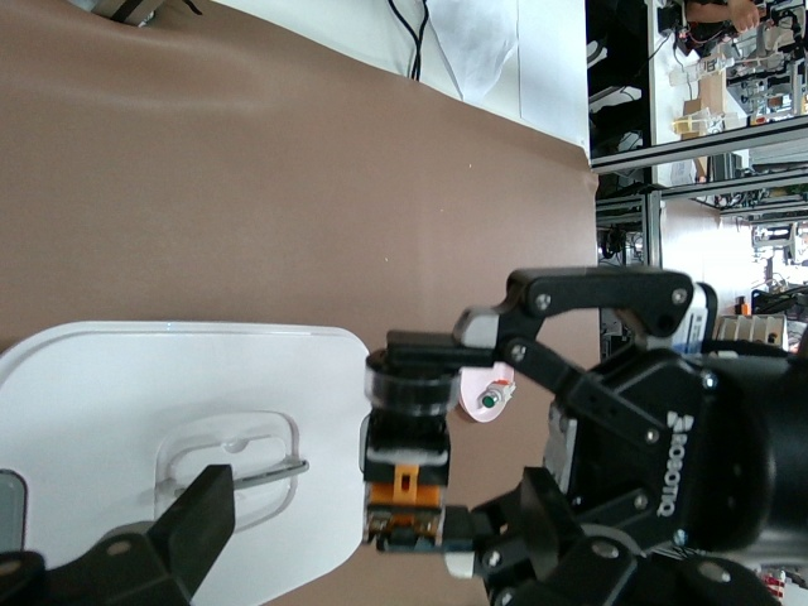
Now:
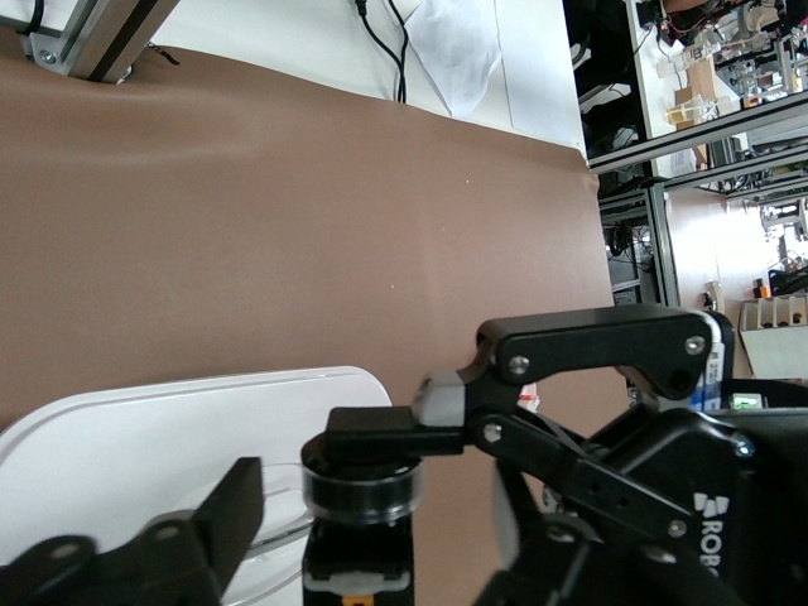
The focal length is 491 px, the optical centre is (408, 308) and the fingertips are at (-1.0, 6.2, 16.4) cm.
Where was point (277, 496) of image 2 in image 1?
[261, 440]
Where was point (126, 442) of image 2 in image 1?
[124, 371]
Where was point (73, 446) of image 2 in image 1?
[74, 369]
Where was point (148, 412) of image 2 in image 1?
[146, 346]
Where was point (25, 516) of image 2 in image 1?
[26, 430]
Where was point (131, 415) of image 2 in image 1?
[130, 347]
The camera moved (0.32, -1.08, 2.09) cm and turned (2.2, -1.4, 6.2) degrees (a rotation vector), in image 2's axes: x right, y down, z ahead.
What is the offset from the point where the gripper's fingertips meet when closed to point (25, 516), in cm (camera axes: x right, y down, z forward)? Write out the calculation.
Match in image 1: (26, 430)
Lens distortion: small
Corrected for the turn = (26, 430) rotated by (-2.2, 1.4, -6.2) degrees = (57, 488)
Disparity in x = 57 - 25 = 32 px
Pixels from centre = 57 - 408 = -351 px
Depth = (focal length × move right - pixels from centre × move ahead) / disparity = (491 × 0.32 - (-351) × 2.09) / 32 = (157.12 - (-733.59)) / 32 = 890.71 / 32 = 27.8 cm
Right of the camera ≈ -21.9 cm
Down from the camera ≈ 11.9 cm
From the fingertips = (right, down, depth) - fingertips = (-21.9, 11.9, 27.8) - (-1.0, 6.2, 16.4) = (-20.9, 5.7, 11.4) cm
Is that point where the fingertips would close? no
